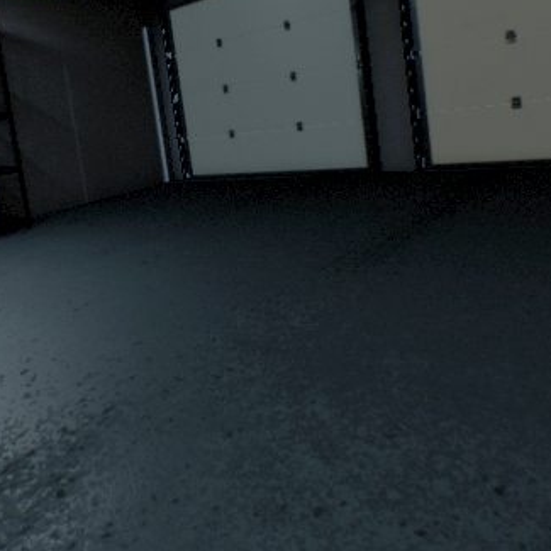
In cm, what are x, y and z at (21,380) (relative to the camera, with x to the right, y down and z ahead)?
(-82, 33, 174)

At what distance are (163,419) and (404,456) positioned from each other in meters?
0.58

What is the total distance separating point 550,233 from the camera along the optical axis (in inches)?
107

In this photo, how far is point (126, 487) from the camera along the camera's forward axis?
4.01ft

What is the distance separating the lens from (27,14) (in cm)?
478

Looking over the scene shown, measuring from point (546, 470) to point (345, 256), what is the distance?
156 centimetres

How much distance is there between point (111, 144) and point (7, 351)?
4.36m

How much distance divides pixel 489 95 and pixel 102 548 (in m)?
4.47

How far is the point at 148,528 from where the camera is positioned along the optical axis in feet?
3.65

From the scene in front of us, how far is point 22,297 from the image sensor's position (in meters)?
2.59

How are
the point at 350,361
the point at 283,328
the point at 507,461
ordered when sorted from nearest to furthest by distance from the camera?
1. the point at 507,461
2. the point at 350,361
3. the point at 283,328

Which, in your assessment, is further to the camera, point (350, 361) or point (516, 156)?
point (516, 156)

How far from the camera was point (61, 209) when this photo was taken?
5413mm

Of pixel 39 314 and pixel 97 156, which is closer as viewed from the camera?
pixel 39 314

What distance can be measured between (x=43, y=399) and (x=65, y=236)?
262 cm

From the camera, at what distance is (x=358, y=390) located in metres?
1.53

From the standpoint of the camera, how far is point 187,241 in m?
3.36

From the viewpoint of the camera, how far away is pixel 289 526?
3.61 feet

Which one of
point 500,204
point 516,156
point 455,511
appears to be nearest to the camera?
point 455,511

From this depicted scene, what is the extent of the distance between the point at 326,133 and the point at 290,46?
957 millimetres

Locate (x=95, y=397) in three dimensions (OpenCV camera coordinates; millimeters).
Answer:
(-527, 339, 1595)

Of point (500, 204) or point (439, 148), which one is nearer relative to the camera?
point (500, 204)

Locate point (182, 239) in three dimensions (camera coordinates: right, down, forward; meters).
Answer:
(-0.61, -0.24, 3.42)
